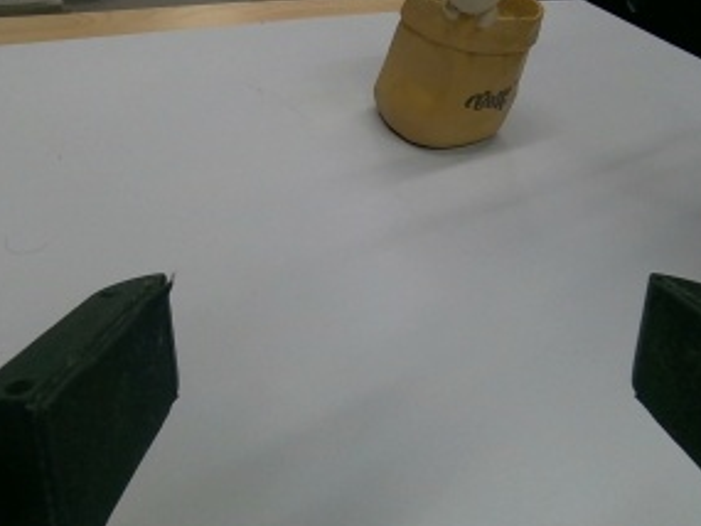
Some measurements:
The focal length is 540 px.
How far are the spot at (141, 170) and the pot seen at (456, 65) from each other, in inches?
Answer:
That's roughly 7 inches.
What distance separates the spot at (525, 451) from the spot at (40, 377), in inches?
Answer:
Somewhere around 6 inches.
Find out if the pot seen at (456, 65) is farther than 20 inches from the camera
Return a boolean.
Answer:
false
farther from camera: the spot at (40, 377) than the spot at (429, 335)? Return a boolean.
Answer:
false
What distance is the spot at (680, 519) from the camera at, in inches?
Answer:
Somewhere near 7 inches.
